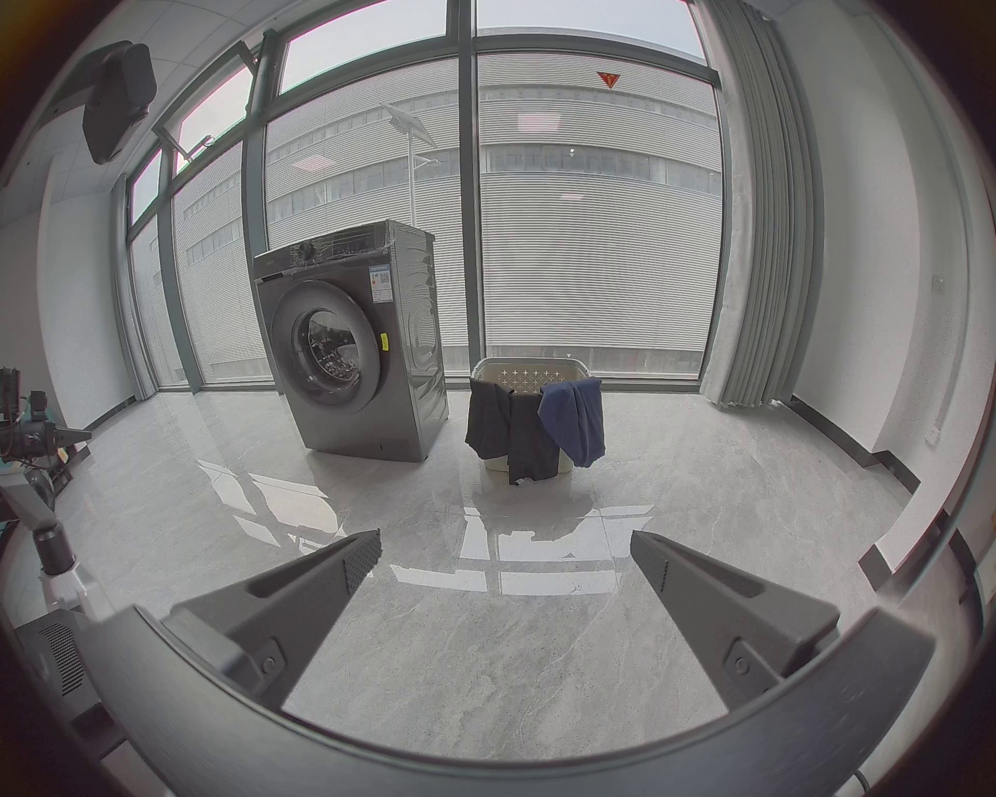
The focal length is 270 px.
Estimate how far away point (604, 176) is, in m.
1.121
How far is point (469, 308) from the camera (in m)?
1.348
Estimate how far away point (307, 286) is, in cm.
72.4
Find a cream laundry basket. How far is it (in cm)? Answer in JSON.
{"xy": [523, 370], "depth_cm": 102.6}
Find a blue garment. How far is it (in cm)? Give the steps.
Position in the image: (574, 419)
Edge pixels: (568, 381), (573, 463)
Span in pixels = √((573 - 568)² + (463 - 381)²) = 82 px
Physical span ≈ 24.7 cm
Depth = focal length × physical span / span in pixels = 270 × 24.7 / 82 = 81.3 cm
